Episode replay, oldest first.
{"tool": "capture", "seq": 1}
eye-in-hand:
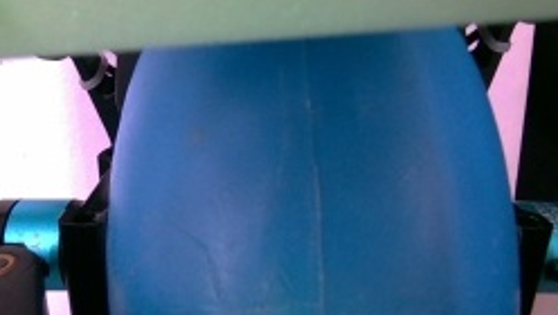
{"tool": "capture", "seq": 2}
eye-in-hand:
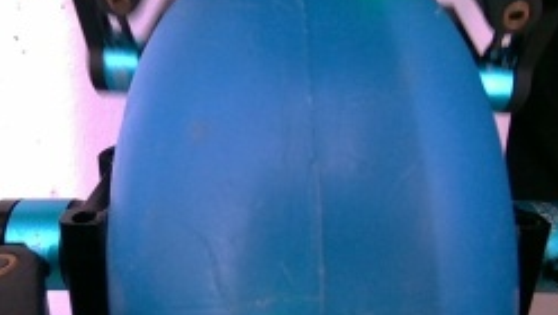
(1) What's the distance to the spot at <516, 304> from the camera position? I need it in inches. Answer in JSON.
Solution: {"result_in": 2.8}
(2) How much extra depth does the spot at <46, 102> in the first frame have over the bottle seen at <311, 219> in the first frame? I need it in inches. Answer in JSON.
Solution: {"result_in": 7.2}
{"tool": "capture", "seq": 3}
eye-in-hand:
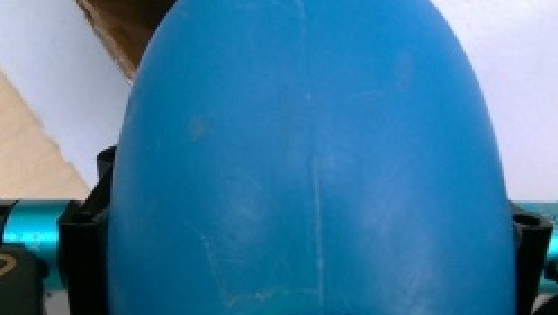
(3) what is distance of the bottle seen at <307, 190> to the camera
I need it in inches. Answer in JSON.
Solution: {"result_in": 2.6}
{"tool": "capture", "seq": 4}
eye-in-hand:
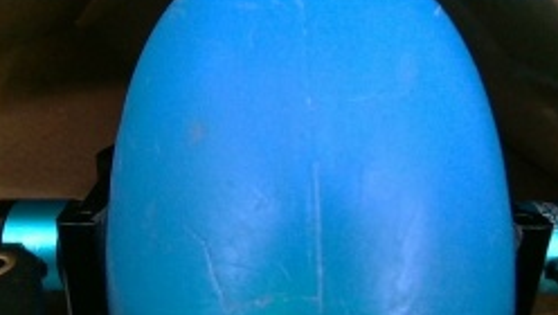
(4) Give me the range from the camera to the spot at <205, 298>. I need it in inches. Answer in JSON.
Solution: {"result_in": 2.4}
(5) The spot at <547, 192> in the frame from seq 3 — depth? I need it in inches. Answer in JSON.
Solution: {"result_in": 15.3}
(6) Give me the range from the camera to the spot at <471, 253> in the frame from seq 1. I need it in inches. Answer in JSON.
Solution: {"result_in": 2.6}
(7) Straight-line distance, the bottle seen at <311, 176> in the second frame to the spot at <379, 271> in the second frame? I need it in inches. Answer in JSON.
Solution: {"result_in": 0.6}
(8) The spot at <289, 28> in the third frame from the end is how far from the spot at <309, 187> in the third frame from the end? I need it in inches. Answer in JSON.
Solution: {"result_in": 1.0}
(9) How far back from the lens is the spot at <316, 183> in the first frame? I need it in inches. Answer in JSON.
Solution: {"result_in": 2.5}
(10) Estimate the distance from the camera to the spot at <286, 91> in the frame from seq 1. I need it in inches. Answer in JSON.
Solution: {"result_in": 2.6}
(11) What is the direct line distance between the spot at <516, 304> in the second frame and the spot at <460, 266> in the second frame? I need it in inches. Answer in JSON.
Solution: {"result_in": 0.5}
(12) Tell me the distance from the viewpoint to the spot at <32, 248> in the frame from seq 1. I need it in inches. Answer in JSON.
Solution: {"result_in": 3.1}
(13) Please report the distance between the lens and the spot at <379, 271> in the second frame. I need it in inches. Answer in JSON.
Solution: {"result_in": 2.5}
